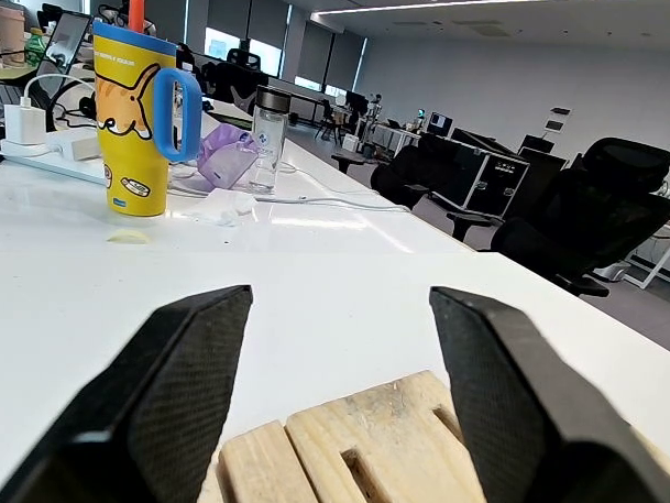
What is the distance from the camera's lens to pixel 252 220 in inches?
21.22

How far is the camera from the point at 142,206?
44.3 cm

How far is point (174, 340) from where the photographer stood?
63 mm

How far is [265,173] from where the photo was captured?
2.206 ft

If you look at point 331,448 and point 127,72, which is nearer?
point 331,448

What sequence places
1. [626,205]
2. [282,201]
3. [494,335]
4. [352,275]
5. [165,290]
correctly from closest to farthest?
1. [494,335]
2. [165,290]
3. [352,275]
4. [282,201]
5. [626,205]

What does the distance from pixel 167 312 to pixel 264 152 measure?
62.6 cm

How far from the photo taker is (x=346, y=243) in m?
0.553

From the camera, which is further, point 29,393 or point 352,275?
point 352,275

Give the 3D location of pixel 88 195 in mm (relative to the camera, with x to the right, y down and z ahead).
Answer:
(-335, -76, 463)

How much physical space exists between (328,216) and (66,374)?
498 millimetres

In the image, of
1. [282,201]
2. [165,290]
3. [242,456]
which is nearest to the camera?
[242,456]

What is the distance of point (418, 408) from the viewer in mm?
230

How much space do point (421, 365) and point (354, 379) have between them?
3.00 inches

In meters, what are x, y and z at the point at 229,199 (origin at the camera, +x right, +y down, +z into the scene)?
(-0.174, -0.085, 0.557)

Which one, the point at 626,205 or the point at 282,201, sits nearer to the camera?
the point at 282,201

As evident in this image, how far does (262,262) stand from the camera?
0.416 m

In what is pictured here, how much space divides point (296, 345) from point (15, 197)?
395 mm

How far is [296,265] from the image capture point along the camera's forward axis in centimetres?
43.3

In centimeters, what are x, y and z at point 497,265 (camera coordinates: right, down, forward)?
(31.8, 2.9, 64.9)

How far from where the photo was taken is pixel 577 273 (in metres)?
1.203

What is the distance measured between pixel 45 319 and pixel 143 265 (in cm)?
10.6

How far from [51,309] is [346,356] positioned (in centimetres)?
24.0
